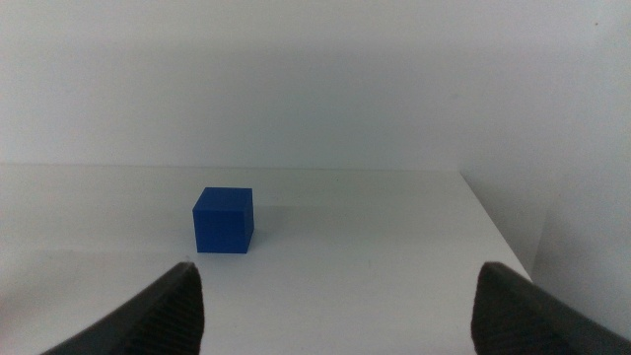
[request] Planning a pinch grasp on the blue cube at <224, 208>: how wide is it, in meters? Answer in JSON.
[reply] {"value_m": 0.061}
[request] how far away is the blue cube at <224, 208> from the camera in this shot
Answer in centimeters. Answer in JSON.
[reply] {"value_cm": 43.6}
